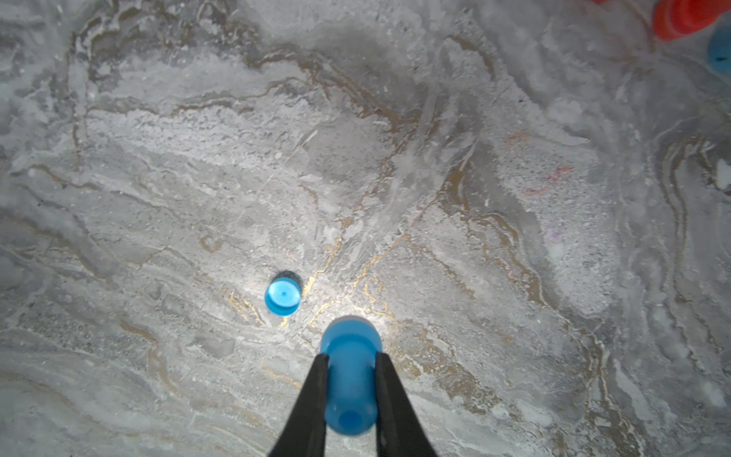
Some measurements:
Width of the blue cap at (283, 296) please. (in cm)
2.5 cm
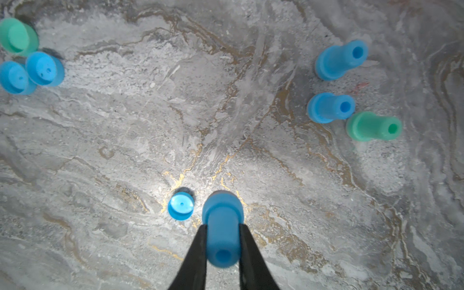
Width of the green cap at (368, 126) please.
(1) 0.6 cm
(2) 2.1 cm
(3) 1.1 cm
2
